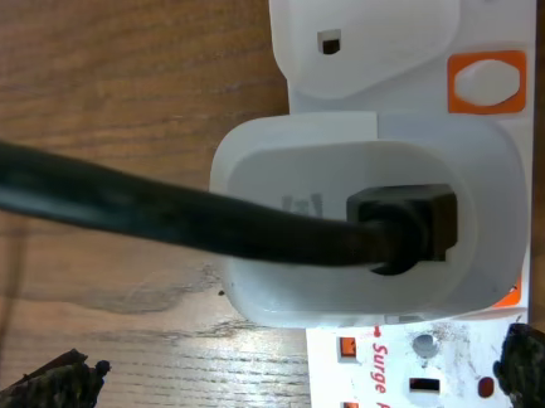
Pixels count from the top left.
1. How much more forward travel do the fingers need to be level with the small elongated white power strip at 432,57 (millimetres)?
39 millimetres.
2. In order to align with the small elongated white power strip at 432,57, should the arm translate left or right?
Right.
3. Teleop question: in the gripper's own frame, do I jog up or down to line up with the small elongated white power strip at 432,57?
Up.
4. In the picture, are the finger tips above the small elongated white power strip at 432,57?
No.
